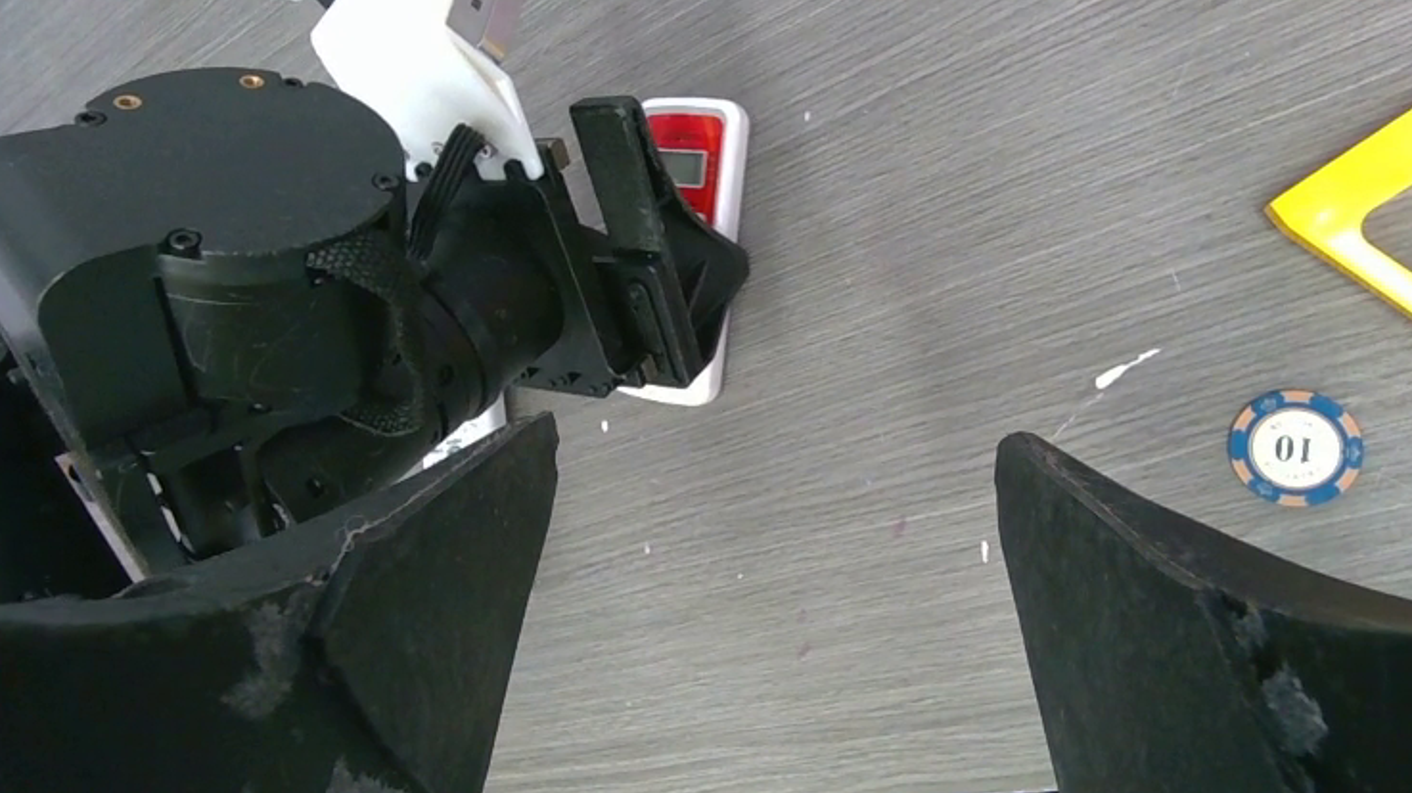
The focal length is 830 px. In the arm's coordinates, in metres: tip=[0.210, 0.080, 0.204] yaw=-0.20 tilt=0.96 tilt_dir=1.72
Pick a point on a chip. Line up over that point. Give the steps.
Chip: at (1296, 447)
Spot straight below the gripper: (997, 393)
Gap right in the image: about 0.102 m
Gap up in the image: about -0.016 m
Image right, in the arm's axes = (cos(yaw), sin(yaw)) = (cos(-0.20), sin(-0.20)) = (0.980, -0.199)
Image up, in the arm's axes = (-sin(yaw), cos(yaw)) = (0.199, 0.980)
Move = gap right * image right + gap up * image up = 0.102 * (0.980, -0.199) + (-0.016) * (0.199, 0.980) = (0.097, -0.036) m
New position = tip + move = (0.210, 0.080) + (0.097, -0.036) = (0.307, 0.044) m
Distance to move = sqrt(0.097^2 + (-0.036)^2) = 0.103 m
Already lined up (within 0.02 m)? 0.103 >= 0.02, so no
